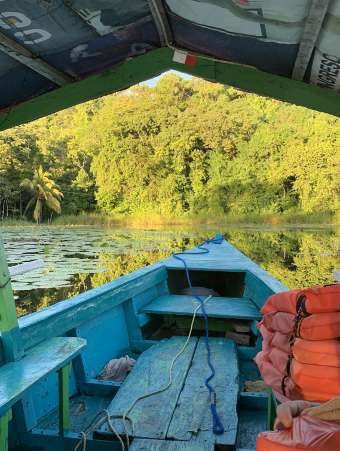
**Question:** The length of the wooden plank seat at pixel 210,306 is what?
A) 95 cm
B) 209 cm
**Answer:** A

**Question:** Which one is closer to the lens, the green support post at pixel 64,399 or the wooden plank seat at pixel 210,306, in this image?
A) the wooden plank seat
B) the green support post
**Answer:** B

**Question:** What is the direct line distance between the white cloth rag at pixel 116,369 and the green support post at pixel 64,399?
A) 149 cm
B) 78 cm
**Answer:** B

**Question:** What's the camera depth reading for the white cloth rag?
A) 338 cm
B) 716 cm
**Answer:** A

